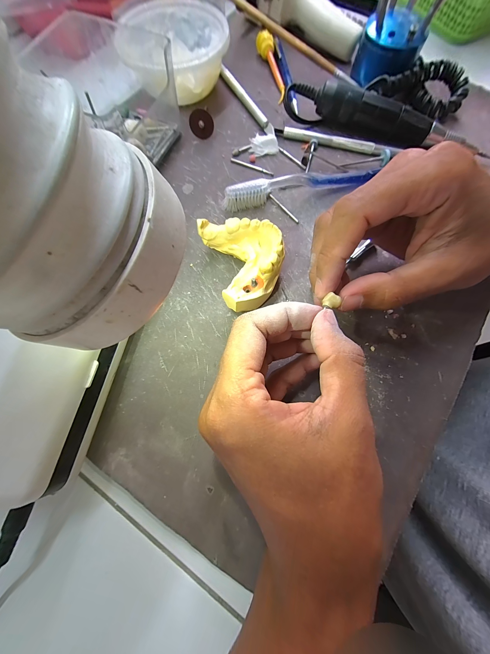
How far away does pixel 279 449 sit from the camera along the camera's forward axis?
0.088 metres

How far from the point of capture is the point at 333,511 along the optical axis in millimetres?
88

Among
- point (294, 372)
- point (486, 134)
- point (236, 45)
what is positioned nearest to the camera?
point (294, 372)

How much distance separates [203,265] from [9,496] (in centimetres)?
17.0

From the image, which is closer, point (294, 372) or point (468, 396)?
point (294, 372)

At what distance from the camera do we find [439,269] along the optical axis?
118 mm

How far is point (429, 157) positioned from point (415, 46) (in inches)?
9.22

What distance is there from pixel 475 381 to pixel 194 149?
38.6cm

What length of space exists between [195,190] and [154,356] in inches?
6.14

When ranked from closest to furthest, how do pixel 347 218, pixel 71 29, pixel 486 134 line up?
1. pixel 347 218
2. pixel 71 29
3. pixel 486 134

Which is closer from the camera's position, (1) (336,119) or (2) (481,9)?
(1) (336,119)

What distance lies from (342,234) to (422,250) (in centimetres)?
5.0

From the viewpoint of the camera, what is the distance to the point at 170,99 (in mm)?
209

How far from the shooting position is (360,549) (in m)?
0.087

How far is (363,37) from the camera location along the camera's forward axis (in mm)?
228

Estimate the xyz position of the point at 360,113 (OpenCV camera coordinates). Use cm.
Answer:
(10.6, -19.6, 21.3)

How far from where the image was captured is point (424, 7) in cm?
27.9

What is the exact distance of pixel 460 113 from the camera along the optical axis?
242mm

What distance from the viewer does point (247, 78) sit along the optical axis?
0.854 ft

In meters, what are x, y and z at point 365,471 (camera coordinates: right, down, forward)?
(0.048, 0.058, 0.093)

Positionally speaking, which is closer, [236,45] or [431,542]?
[431,542]

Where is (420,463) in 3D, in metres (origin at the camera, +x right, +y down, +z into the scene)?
(0.116, 0.090, 0.153)

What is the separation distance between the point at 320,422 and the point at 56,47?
0.356m
